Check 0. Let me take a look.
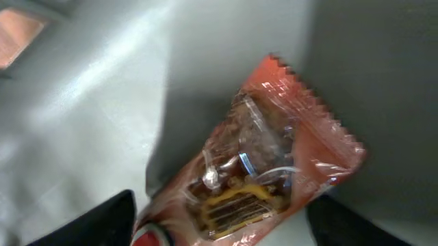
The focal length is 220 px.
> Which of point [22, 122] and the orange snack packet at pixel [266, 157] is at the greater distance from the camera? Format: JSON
{"answer": "point [22, 122]"}
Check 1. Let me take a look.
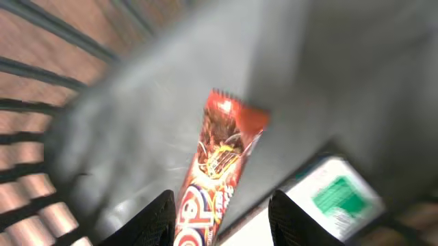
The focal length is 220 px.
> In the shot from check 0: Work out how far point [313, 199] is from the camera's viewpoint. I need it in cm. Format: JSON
{"answer_cm": 8.4}
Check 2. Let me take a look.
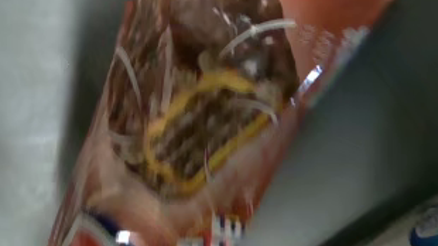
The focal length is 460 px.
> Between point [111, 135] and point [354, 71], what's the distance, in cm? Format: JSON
{"answer_cm": 5.5}
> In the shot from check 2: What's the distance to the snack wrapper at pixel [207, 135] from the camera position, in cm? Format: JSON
{"answer_cm": 9.0}
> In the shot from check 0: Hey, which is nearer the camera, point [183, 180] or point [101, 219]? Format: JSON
{"answer": "point [101, 219]"}
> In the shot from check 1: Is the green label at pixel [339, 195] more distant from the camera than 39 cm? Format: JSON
{"answer": false}
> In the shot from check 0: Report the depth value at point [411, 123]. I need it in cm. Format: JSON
{"answer_cm": 8.0}
